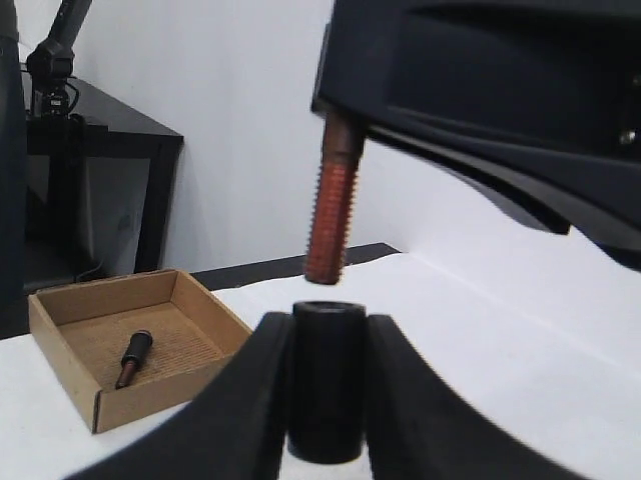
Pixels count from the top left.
Q: Could you figure out which of the point at (196, 204) and the point at (537, 261) is farther away?
A: the point at (196, 204)
Q: How far is the point at (41, 388) away from the point at (537, 261)?
A: 665 millimeters
Q: How much extra depth does the point at (220, 217) have over the point at (446, 266)?
A: 460 millimeters
Q: Report the depth value at the point at (417, 234).
A: 904 millimeters
Q: the depth at the point at (41, 388)?
A: 406 millimeters
Q: From where this photo was taken, how far away is the point at (476, 268)?
A: 830 millimeters
Q: Tell me the distance between the point at (220, 217) and the point at (446, 266).
A: 676 millimeters
